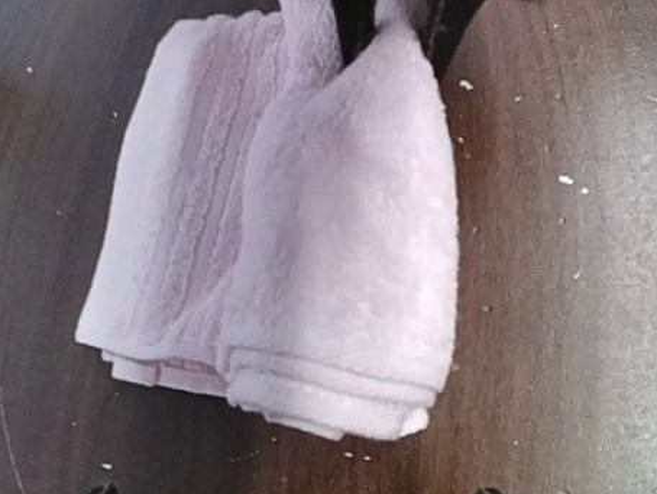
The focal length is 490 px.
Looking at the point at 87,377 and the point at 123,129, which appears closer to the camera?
the point at 87,377

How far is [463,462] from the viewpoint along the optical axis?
129mm

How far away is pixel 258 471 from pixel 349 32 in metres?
0.13

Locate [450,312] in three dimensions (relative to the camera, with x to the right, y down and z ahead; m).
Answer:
(0.027, 0.014, 0.105)

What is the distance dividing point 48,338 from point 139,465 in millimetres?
74

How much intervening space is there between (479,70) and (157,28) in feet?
0.55

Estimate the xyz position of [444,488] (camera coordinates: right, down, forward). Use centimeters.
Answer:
(3.5, 7.0, 12.7)

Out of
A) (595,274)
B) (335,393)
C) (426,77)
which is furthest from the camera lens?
(595,274)

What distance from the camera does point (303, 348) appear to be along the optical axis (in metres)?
0.09

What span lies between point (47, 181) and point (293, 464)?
0.18m

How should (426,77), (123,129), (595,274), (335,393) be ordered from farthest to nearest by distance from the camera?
(123,129) > (595,274) > (426,77) > (335,393)

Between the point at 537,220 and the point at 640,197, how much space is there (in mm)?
38

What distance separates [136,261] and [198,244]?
0.081ft

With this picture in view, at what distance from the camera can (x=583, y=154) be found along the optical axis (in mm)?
148

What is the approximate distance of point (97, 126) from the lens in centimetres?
21.9

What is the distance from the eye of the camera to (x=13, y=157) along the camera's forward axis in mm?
236

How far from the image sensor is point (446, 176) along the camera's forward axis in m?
0.11

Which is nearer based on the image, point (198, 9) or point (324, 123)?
point (324, 123)

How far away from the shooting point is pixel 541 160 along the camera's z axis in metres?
0.15

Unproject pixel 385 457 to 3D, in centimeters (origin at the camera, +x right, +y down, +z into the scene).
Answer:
(1.8, 6.2, 13.5)

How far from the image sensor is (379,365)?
9.3 cm

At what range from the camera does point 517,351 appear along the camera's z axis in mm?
135

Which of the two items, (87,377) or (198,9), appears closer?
(87,377)
